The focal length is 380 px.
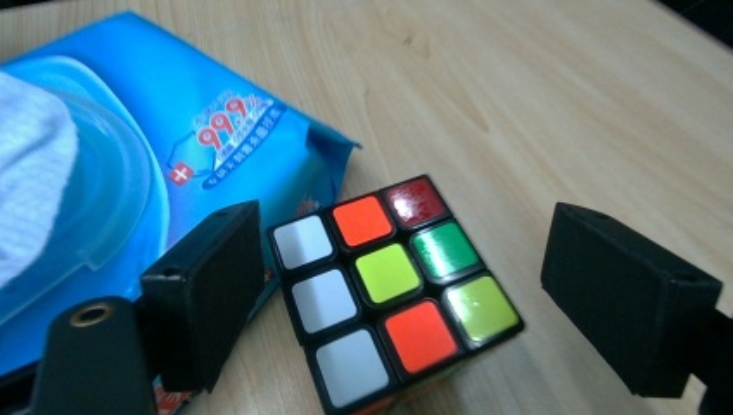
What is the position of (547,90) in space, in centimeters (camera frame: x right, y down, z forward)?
(11.2, -7.2, 23.2)

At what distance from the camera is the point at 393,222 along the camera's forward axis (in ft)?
0.373

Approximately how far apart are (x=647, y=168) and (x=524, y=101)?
7.5 centimetres

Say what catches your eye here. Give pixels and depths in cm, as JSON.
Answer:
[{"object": "puzzle cube", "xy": [393, 293], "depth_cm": 10.2}]

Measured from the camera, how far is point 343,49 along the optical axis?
0.825 ft

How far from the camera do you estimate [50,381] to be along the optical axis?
0.046 m

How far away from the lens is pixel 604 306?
0.077 meters

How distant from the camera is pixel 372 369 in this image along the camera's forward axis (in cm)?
9.2

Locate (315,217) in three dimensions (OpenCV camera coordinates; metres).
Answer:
(-0.015, 0.003, 0.114)

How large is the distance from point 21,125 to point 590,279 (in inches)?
6.16

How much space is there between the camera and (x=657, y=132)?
0.703 ft

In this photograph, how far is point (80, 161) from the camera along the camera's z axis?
11.5cm

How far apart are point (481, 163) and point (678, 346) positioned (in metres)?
0.143

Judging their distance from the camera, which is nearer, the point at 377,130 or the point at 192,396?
the point at 192,396

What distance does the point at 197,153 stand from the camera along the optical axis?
12.4cm

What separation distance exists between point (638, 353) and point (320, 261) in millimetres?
75

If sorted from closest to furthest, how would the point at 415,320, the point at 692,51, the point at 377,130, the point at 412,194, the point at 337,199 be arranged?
the point at 415,320 → the point at 412,194 → the point at 337,199 → the point at 377,130 → the point at 692,51

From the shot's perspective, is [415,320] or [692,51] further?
[692,51]
